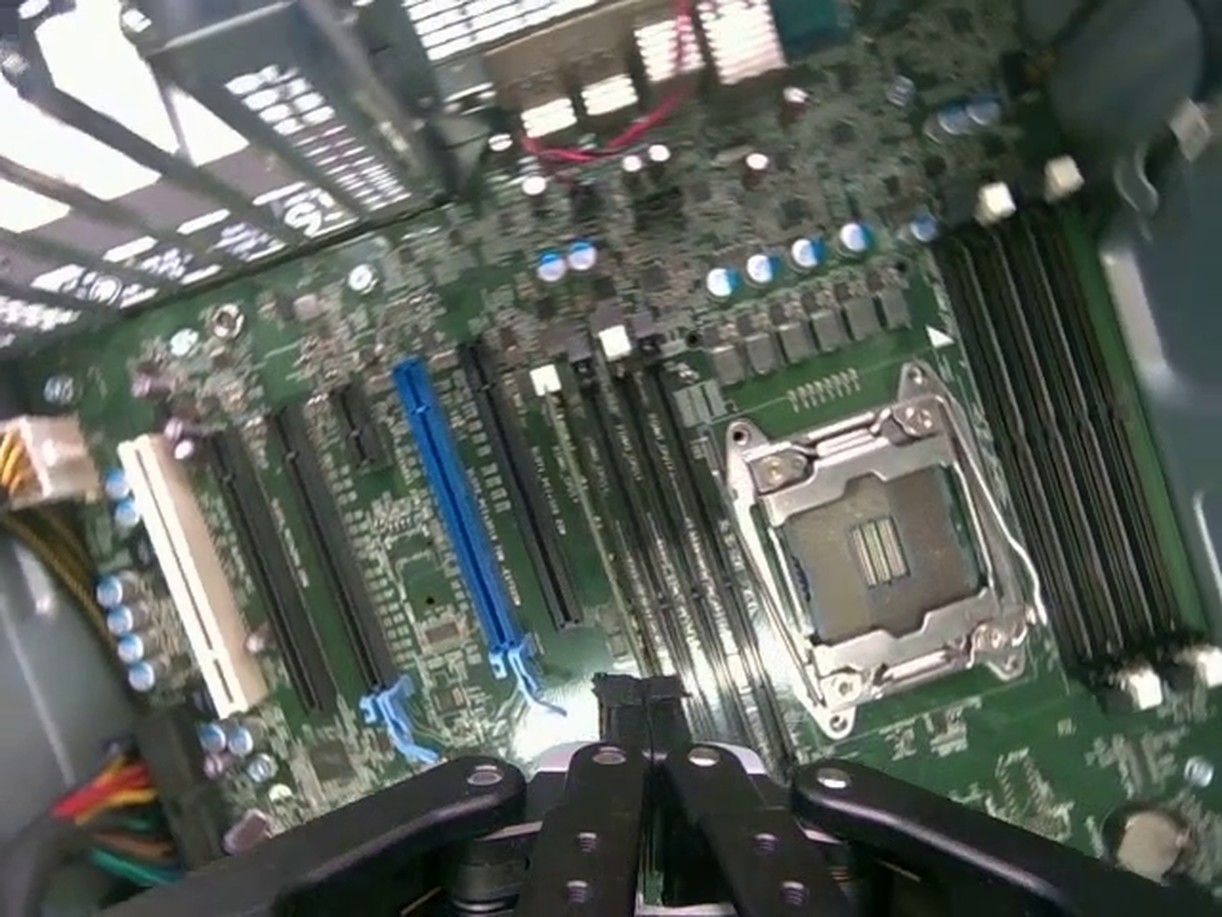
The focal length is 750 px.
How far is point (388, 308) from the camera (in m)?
0.229
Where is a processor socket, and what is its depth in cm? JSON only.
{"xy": [881, 543], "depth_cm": 22.9}
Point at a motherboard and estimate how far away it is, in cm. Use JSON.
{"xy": [739, 405], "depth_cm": 22.9}
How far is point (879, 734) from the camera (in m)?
0.234
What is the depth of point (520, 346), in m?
0.229
